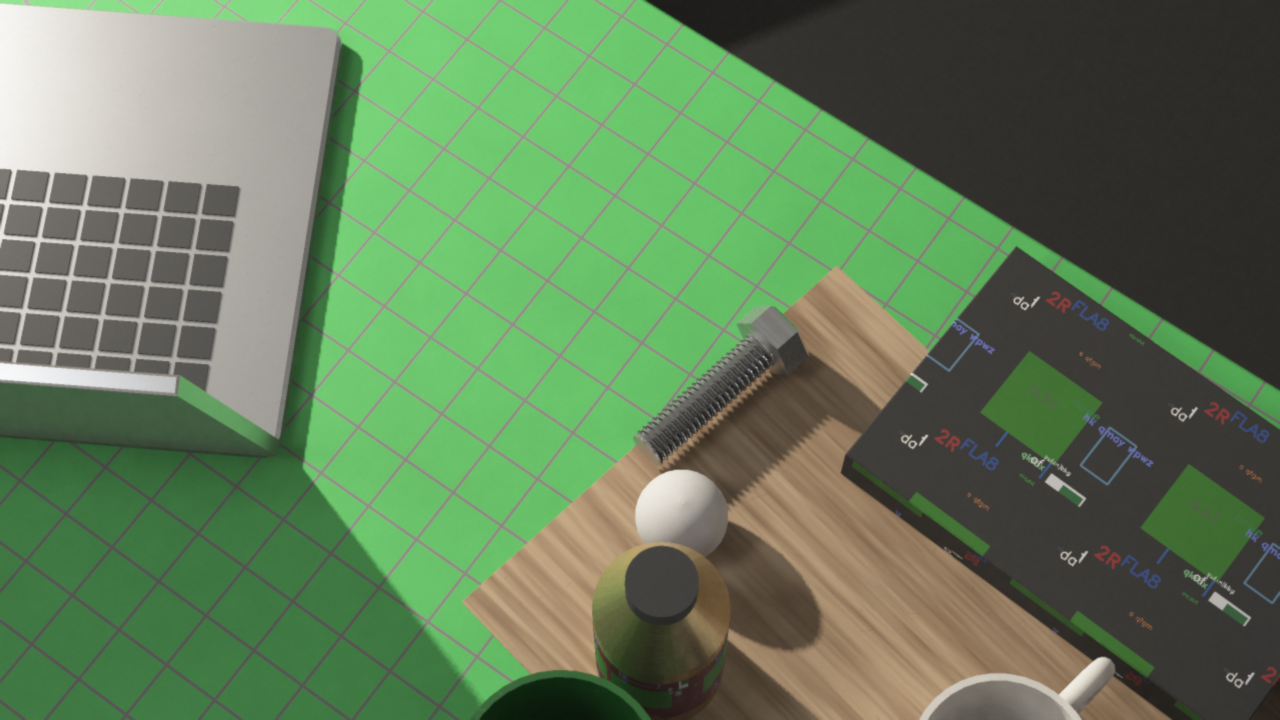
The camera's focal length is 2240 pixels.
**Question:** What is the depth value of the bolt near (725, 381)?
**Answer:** Roughly 105.4 cm

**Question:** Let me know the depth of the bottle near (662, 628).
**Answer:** Roughly 91.6 cm

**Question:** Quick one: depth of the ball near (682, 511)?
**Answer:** Roughly 101.1 cm

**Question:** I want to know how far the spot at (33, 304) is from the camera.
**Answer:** Roughly 108.3 cm

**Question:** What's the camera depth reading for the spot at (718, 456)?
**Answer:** Roughly 106.5 cm

